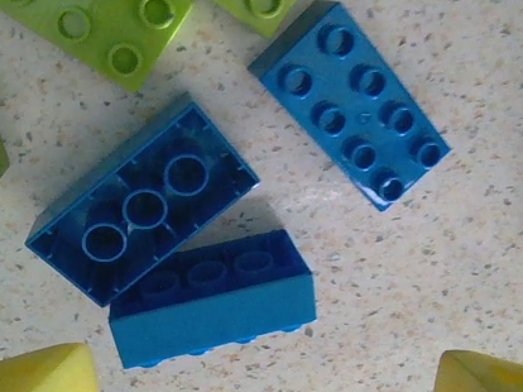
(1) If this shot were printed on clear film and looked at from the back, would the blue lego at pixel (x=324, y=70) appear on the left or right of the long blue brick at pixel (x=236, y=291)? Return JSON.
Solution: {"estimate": "left"}
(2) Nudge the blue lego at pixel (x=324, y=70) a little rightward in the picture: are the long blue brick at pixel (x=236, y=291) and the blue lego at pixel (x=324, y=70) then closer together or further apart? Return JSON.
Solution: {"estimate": "further apart"}
